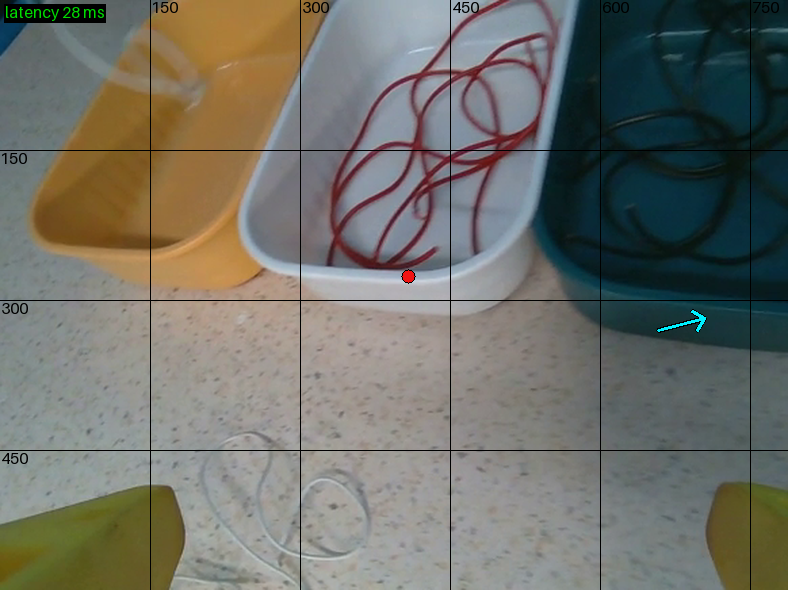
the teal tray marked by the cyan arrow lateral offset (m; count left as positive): -0.11
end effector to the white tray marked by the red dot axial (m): 0.15
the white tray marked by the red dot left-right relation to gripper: left
